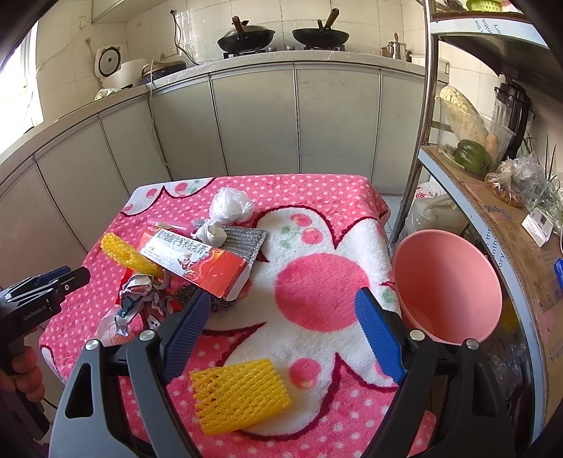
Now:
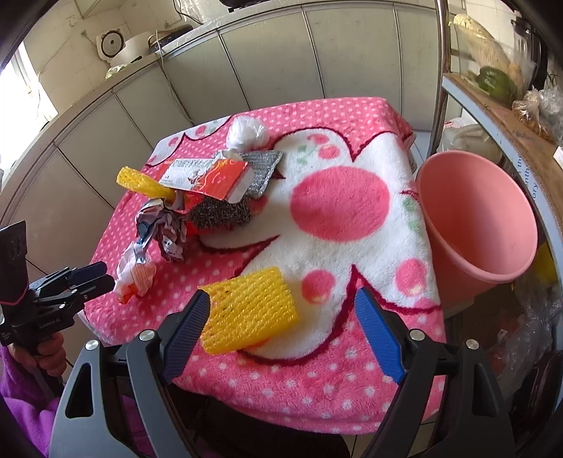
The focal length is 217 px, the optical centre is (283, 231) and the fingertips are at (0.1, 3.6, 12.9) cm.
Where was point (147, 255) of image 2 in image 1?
[130, 329]
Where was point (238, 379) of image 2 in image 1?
[237, 454]
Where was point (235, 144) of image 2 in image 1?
[220, 217]
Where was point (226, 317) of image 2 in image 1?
[224, 404]
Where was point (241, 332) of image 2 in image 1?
[239, 417]
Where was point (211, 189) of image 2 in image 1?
[207, 282]
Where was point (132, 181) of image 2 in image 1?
[119, 253]
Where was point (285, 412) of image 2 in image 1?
out of view
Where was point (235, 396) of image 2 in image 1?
out of view
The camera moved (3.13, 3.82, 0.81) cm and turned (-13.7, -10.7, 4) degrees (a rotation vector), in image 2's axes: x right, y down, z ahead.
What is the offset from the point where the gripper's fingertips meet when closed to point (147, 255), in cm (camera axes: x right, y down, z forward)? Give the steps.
Same point in image 1: (130, 329)
Lens distortion: too large to triangulate
Estimated depth ≈ 21.7 cm
Right of the camera ≈ -15.9 cm
Down from the camera ≈ 2.8 cm
From the fingertips = (right, down, depth) - fingertips = (-15.9, 2.8, 21.7) - (0.1, 3.6, 12.9) = (-16.0, -0.8, 8.8) cm
Between the fingers? no
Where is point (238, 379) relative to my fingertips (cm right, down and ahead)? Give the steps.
Same point in image 1: (237, 454)
Lens distortion: too large to triangulate
Estimated depth ≈ 13.4 cm
Right of the camera ≈ -3.4 cm
Down from the camera ≈ 11.2 cm
From the fingertips = (right, down, depth) - fingertips = (-3.4, 11.2, 13.4) - (0.1, 3.6, 12.9) = (-3.5, 7.6, 0.5) cm
Between the fingers? no
